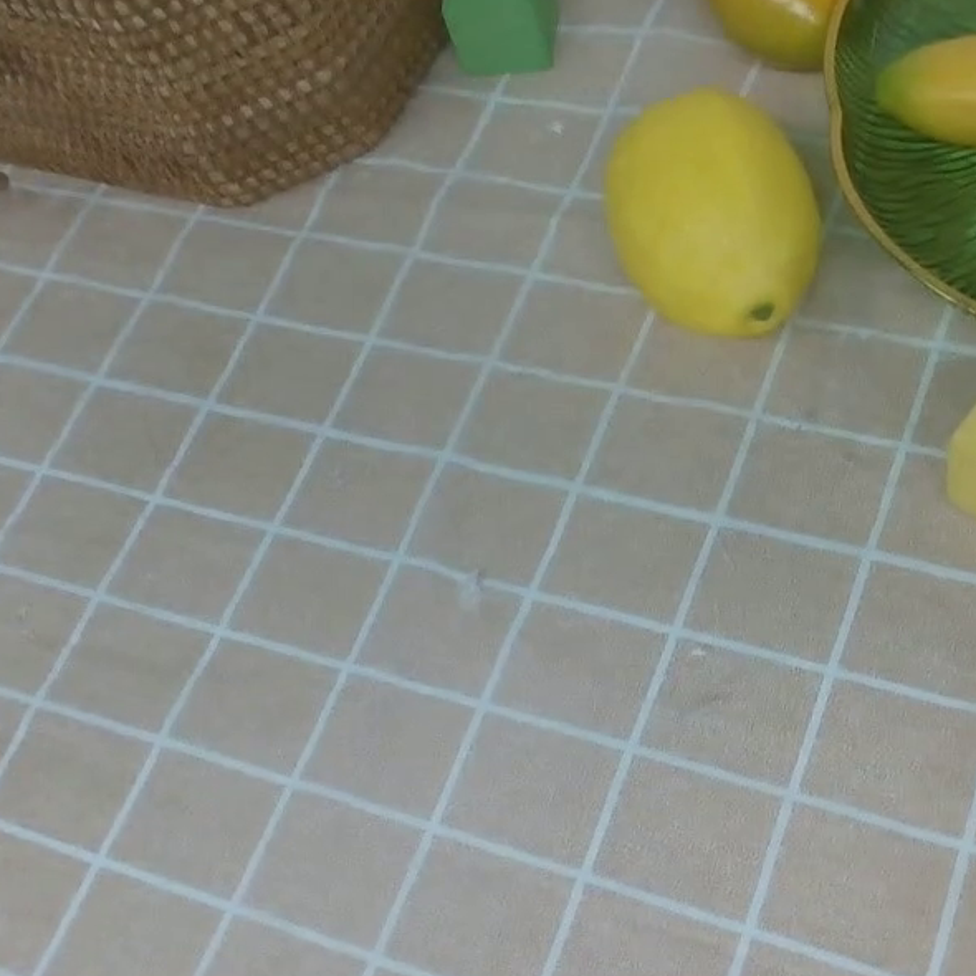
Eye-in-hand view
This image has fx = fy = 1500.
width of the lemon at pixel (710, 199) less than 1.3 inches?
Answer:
No
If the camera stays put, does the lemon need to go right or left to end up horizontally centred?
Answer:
left
